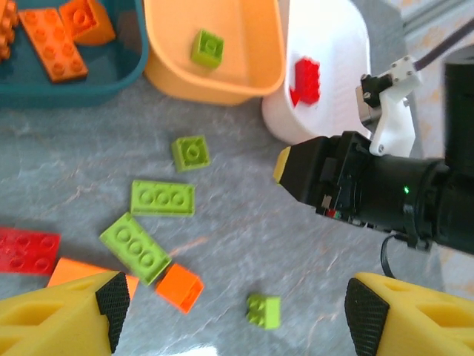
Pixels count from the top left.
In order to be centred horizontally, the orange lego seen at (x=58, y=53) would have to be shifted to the right.
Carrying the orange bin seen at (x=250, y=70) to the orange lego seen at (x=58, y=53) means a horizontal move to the left in the frame.
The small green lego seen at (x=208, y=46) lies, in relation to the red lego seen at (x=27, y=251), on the right side of it in the image.
